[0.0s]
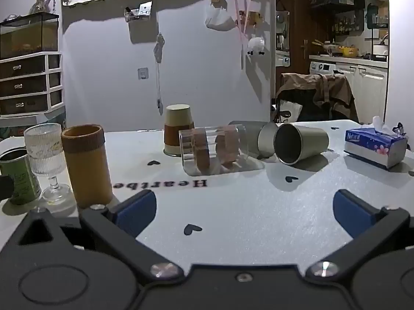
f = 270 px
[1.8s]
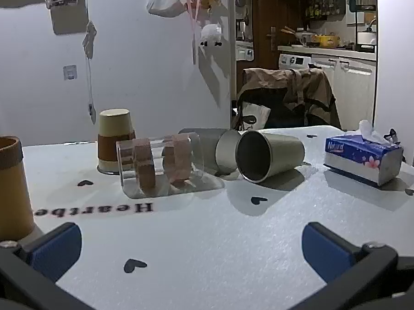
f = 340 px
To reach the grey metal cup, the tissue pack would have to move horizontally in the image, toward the left.
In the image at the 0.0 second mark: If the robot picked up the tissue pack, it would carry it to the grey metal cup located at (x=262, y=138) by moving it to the left in the frame.
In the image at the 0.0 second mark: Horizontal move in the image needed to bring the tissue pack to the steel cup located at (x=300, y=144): left.
